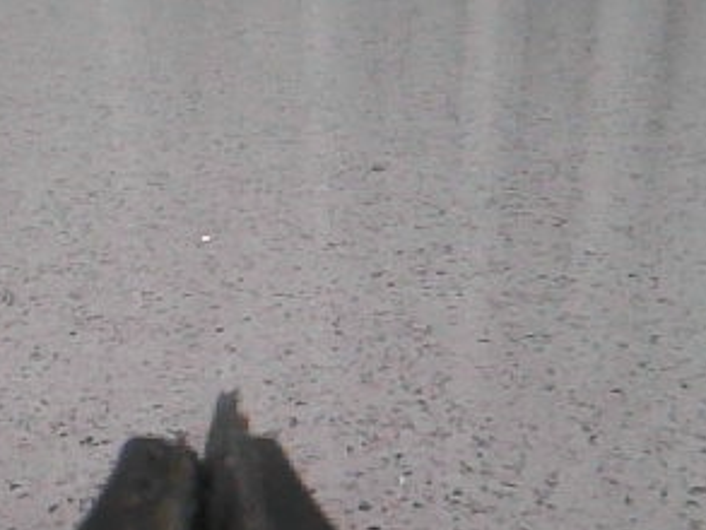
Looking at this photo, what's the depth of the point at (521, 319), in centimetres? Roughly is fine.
33 centimetres
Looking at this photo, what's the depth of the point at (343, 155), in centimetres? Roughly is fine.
45 centimetres
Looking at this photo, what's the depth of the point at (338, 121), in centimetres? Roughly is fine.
49 centimetres
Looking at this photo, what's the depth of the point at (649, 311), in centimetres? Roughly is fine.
34 centimetres
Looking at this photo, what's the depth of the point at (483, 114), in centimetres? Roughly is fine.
50 centimetres
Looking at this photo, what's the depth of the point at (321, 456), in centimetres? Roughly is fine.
27 centimetres
